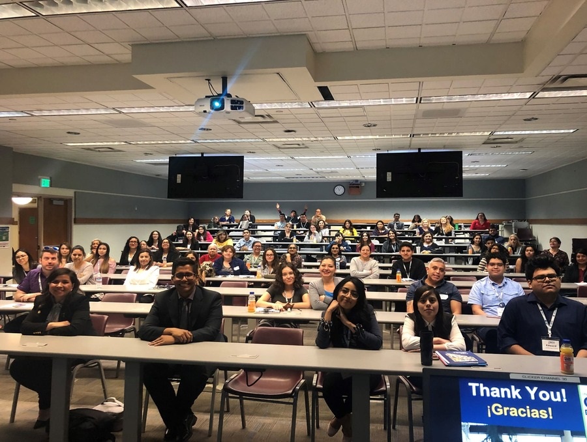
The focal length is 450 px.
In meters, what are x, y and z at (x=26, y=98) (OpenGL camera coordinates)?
(-3.51, 1.62, -5.92)

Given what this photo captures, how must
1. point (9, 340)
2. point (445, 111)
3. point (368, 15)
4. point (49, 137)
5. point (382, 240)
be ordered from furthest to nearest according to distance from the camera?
point (382, 240)
point (49, 137)
point (445, 111)
point (368, 15)
point (9, 340)

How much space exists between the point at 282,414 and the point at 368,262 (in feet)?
12.2

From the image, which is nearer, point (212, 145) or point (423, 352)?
point (423, 352)

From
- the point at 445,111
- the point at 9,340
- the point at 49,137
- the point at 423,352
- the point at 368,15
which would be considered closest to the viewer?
the point at 423,352

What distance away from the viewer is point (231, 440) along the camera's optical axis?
329cm

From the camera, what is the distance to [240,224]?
556 inches

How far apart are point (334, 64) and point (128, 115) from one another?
3.75 meters

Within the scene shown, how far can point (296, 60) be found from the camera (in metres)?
4.45

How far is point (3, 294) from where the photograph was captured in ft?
20.9

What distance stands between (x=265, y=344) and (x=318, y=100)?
3902mm

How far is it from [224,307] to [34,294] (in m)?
2.21

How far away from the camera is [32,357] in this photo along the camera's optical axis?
3.21 metres

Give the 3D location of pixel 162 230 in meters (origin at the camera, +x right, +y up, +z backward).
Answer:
(-5.09, -0.37, -17.44)

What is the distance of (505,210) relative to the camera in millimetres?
17141

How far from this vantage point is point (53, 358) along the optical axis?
2928 millimetres

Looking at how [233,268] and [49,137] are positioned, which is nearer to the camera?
[233,268]

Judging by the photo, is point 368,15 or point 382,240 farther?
point 382,240

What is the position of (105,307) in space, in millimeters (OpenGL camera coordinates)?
(-1976, -908, -4727)

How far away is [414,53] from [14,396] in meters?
4.88

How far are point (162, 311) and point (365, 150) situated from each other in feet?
26.2

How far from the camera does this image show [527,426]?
187cm

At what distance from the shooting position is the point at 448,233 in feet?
40.1
